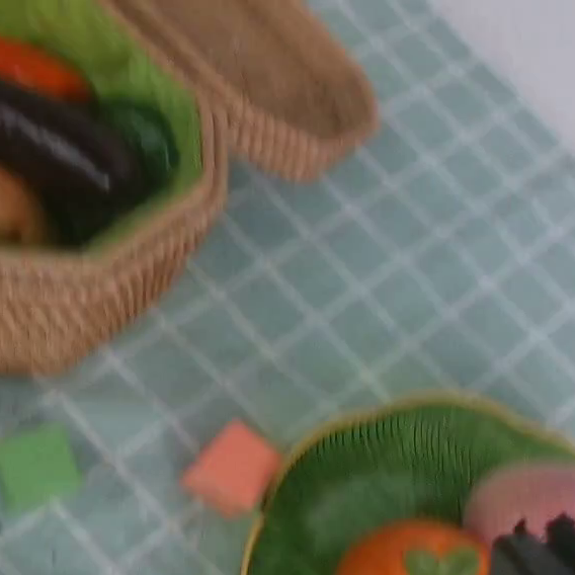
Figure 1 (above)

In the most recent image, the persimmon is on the right.
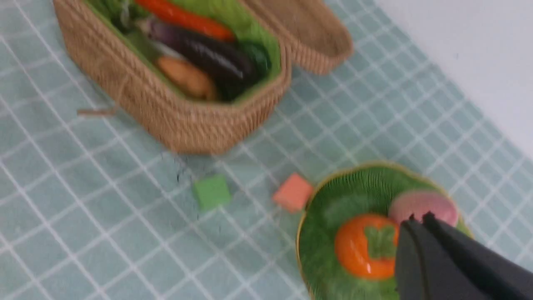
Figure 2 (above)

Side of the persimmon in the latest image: right.
